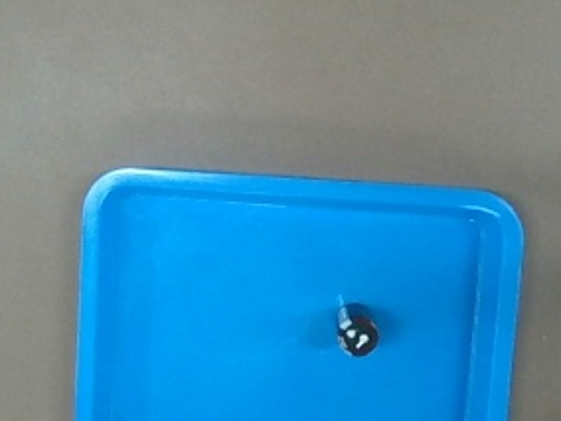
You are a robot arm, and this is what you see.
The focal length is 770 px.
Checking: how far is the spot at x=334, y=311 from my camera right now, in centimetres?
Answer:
61.4 centimetres
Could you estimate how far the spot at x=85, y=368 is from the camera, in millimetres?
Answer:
601 millimetres
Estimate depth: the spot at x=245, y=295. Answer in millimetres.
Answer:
616 millimetres
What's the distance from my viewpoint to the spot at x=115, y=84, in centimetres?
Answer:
60.6 centimetres
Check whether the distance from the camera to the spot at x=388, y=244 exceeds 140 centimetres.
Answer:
No
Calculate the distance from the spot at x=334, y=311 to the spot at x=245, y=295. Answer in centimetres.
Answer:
7.2 centimetres
